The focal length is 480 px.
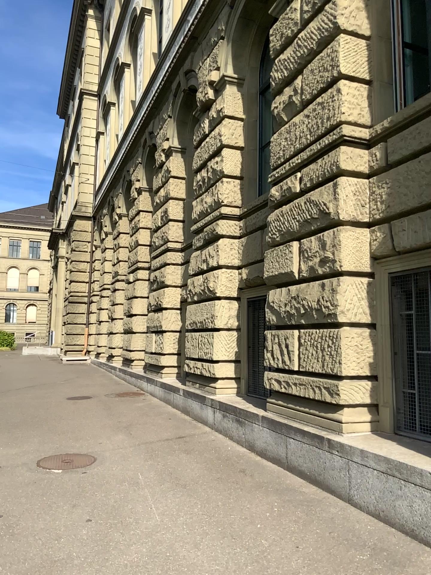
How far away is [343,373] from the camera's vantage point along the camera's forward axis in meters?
4.73

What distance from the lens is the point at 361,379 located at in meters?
4.67

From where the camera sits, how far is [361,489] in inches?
156

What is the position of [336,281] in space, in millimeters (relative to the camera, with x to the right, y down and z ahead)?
(1235, -5, 4855)

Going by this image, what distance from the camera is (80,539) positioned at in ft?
11.2

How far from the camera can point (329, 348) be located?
189 inches

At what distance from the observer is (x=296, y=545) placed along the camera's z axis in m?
3.49

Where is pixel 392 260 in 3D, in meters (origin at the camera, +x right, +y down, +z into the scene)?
(1.70, -0.20, 4.58)

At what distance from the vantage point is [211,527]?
144 inches

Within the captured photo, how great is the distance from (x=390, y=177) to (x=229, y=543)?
3.44m

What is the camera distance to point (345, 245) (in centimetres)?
487

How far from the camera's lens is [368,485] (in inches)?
154

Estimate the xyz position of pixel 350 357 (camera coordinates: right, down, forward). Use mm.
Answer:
(1336, 747, 4730)

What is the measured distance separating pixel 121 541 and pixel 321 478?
1918mm
